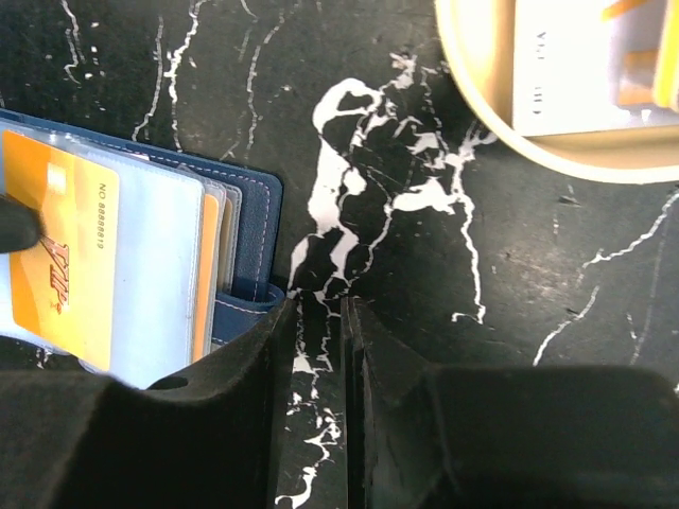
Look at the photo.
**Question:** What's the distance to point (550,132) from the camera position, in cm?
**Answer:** 9.9 centimetres

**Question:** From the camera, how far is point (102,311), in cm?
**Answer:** 16.0 centimetres

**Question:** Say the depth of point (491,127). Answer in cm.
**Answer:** 8.1 centimetres

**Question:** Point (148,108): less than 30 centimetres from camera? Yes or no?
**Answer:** Yes

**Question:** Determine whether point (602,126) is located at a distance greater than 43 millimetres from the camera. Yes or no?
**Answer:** Yes

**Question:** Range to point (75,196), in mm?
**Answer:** 148 millimetres

